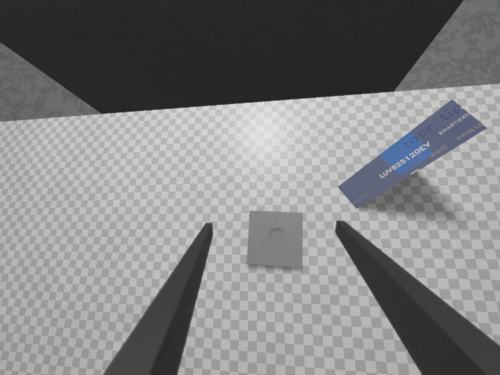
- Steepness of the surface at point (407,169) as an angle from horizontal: 48°
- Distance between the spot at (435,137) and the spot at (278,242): 24.6 cm
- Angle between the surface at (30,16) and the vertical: 0°
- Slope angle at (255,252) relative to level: 0°
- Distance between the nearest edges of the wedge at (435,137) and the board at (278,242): 7.4 cm
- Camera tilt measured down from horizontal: 74°
